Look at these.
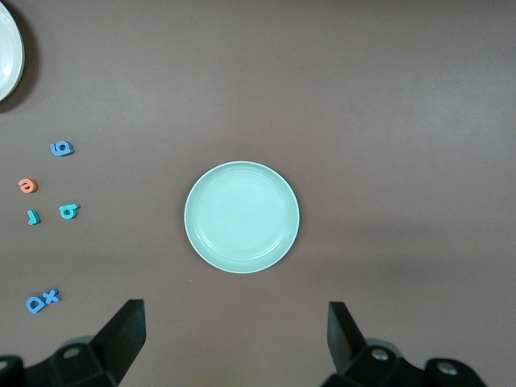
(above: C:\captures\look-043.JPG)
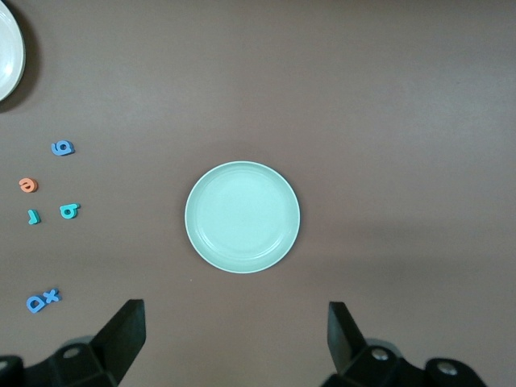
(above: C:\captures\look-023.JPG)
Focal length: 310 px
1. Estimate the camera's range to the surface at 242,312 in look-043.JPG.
59.0 centimeters
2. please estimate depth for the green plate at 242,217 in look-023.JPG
56.0 centimeters
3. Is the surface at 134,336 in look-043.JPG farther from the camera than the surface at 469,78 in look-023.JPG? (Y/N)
N
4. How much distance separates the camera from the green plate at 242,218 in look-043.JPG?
56.0 centimeters
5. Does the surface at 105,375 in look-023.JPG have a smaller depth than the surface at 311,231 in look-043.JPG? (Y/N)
Y
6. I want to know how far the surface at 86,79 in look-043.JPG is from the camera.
53.2 centimeters
